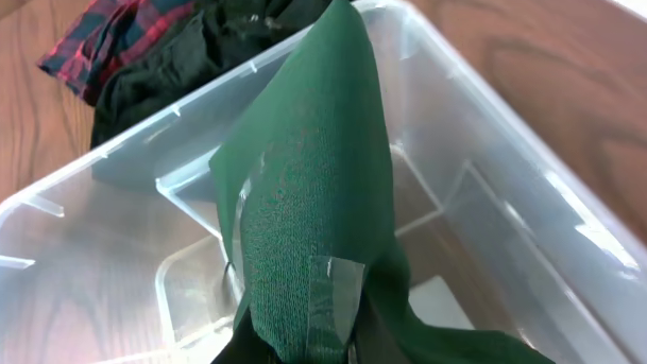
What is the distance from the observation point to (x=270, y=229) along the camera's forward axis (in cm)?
7.9

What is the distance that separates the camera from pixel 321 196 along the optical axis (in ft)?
0.261

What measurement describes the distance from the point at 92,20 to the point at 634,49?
23.02 inches

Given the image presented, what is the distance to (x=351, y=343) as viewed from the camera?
6.1cm

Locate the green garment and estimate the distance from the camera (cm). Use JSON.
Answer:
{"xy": [308, 192], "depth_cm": 8.0}

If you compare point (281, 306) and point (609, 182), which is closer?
point (281, 306)

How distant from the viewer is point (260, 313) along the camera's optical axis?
2.80 inches

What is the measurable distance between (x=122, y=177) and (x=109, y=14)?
35.2 cm

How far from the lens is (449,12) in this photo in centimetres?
34.0

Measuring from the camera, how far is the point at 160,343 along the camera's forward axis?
27.4cm

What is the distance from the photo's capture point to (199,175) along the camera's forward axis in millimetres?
218

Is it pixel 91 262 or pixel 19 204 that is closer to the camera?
pixel 19 204

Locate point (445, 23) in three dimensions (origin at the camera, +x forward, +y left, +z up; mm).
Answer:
(335, -119, 154)

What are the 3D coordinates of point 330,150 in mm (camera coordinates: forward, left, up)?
(83, -2, 8)

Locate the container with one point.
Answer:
[509, 171]

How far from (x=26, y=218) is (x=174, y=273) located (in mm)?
124

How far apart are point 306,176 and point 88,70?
0.429 meters

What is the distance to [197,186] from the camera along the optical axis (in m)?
0.223

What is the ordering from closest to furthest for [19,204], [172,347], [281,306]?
[281,306] → [19,204] → [172,347]
